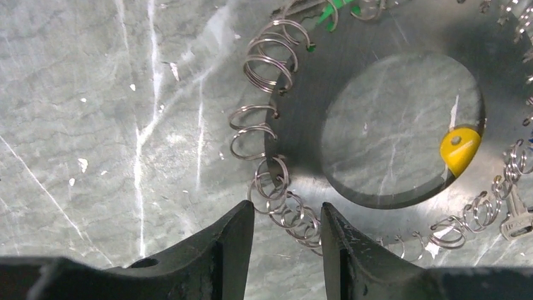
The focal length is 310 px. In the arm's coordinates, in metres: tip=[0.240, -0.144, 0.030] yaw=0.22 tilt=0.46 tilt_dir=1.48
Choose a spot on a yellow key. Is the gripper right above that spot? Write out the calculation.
Yellow key: pixel (461, 141)
Spot straight below the gripper: (282, 185)
Error right in the picture ≈ 0.099 m
Error up in the picture ≈ 0.023 m
Picture right, in the arm's axes = (cos(yaw), sin(yaw)) = (cos(0.22), sin(0.22)) = (0.976, 0.218)
Picture up, in the arm's axes = (-sin(yaw), cos(yaw)) = (-0.218, 0.976)
Move = error right · picture right + error up · picture up = 0.099 · (0.976, 0.218) + 0.023 · (-0.218, 0.976) = (0.092, 0.044) m
Goal = tip + move = (0.240, -0.144) + (0.092, 0.044) = (0.332, -0.100) m
Length of the move = √(0.092² + 0.044²) = 0.102 m
Lined up (within 0.02 m)? 0.102 ≥ 0.02, so no
